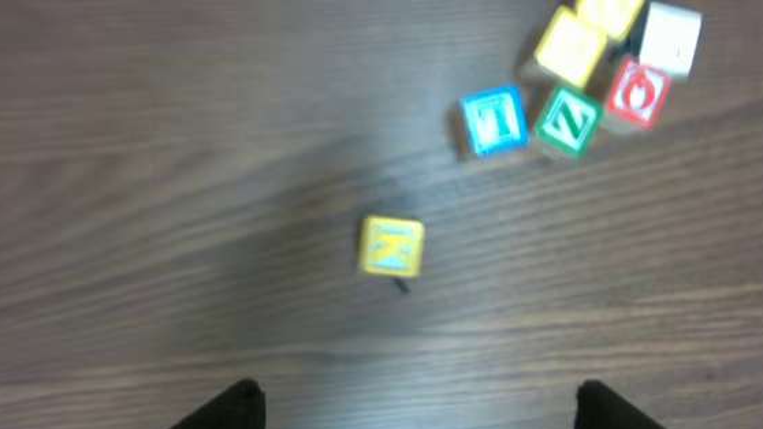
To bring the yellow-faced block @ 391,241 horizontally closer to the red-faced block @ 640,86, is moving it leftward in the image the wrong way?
yes
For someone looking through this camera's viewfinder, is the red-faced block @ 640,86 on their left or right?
right
